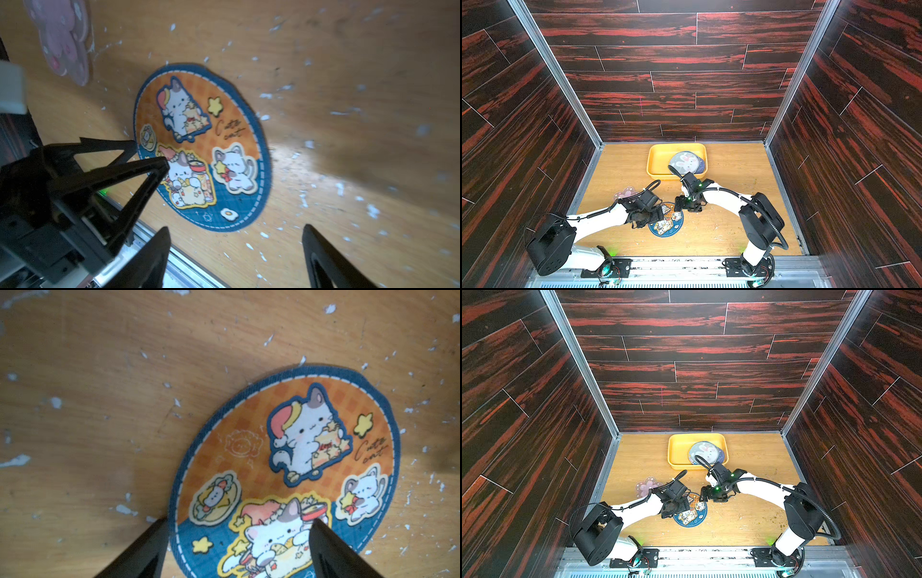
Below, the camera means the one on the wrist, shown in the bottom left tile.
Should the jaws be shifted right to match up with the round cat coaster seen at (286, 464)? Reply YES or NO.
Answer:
YES
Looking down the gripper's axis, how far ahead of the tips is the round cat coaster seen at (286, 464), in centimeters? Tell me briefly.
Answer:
Still 2.0 centimetres.
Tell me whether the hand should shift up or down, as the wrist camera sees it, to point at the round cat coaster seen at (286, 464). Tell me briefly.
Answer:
Up in the wrist-cam view.
